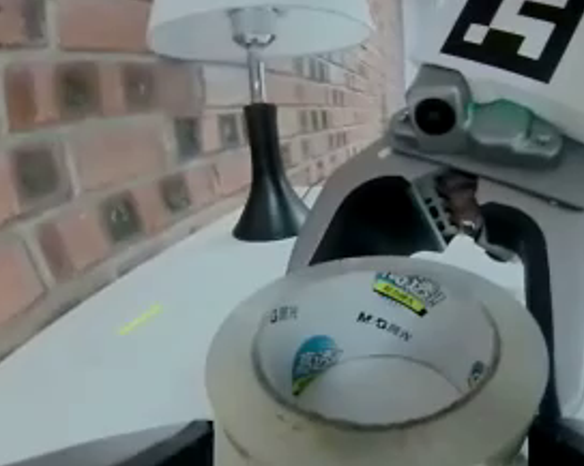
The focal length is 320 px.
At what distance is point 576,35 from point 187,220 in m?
0.379

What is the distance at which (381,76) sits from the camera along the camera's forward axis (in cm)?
151.8

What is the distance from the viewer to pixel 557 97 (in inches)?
3.81

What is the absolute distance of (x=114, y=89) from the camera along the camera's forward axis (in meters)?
0.283

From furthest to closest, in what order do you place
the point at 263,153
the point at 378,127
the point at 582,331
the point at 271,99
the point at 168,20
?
the point at 378,127 > the point at 271,99 > the point at 263,153 > the point at 168,20 > the point at 582,331

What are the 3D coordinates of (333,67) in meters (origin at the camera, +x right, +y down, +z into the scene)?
(0.098, -0.454, 0.840)

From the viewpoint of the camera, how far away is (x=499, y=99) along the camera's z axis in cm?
11.8

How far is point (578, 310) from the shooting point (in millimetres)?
92

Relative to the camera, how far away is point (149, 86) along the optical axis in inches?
12.56

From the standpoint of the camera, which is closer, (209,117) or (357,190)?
(357,190)

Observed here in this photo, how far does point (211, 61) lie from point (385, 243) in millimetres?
356

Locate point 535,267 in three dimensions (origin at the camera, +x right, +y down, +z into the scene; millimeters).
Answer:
(99, 13, 107)

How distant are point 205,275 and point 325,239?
0.150m

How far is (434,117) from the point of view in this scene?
0.428ft

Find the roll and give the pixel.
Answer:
(374, 372)

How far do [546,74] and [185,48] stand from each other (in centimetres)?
32.3

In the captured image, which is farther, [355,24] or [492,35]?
[355,24]

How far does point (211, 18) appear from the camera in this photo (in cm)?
25.8
